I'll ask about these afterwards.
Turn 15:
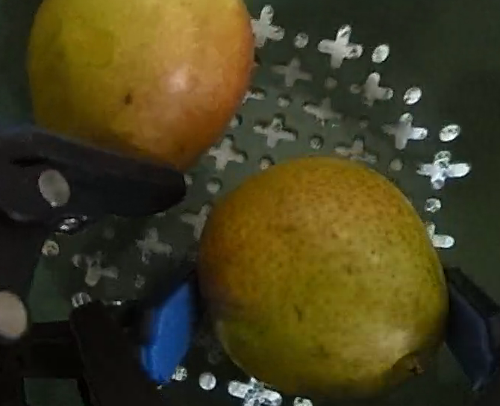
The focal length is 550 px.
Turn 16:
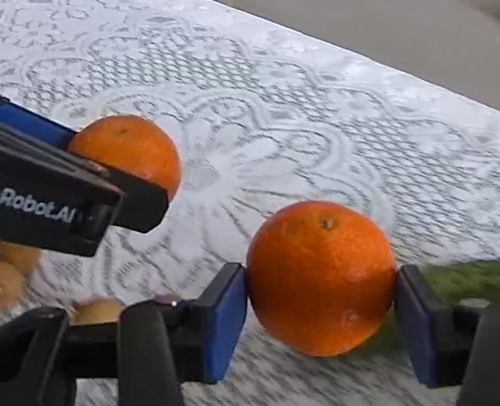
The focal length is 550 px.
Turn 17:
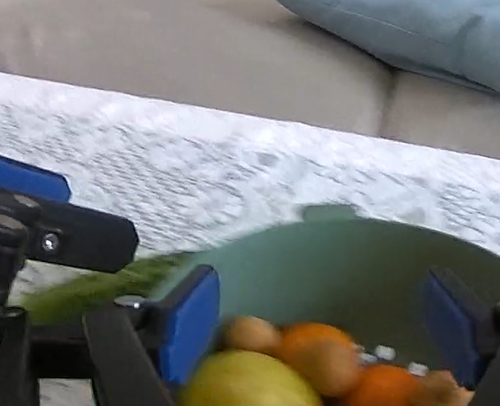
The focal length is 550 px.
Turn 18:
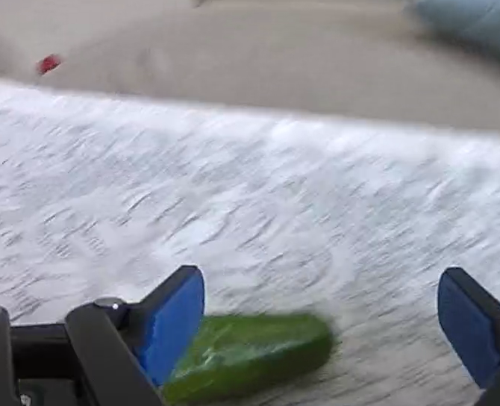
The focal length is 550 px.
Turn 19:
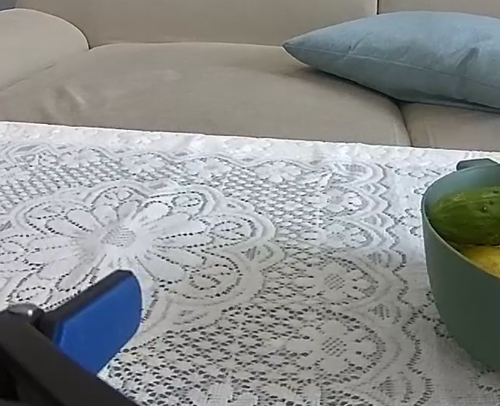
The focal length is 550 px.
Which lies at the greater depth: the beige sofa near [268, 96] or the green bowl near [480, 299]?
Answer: the beige sofa
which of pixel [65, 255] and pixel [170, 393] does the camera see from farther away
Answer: pixel [65, 255]
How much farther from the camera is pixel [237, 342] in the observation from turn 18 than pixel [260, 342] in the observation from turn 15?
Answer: 13.5 cm
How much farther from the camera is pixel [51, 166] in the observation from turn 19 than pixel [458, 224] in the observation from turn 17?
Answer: 17.4 cm
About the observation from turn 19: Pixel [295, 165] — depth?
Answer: 61.2 cm
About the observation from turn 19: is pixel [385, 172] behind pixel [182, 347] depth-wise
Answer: yes
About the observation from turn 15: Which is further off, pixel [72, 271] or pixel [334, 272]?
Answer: pixel [72, 271]
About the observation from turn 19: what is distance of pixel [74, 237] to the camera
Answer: 45.4 cm
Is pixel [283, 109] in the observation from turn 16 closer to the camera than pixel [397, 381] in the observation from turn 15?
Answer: no
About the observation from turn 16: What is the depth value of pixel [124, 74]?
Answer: 46.3 cm
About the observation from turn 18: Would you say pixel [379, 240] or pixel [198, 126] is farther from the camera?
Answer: pixel [198, 126]
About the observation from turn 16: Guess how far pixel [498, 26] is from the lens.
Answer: 68.6 cm
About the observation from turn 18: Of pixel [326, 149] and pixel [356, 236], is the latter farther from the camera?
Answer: no
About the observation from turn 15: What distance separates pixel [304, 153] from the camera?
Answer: 20.6 cm
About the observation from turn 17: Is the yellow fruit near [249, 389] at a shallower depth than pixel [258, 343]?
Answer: yes
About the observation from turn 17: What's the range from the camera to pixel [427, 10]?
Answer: 65.6 cm
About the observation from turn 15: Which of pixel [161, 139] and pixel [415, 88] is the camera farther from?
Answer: pixel [415, 88]
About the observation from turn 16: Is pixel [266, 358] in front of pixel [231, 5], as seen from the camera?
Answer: yes
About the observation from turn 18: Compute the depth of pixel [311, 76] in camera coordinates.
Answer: 66.3 cm
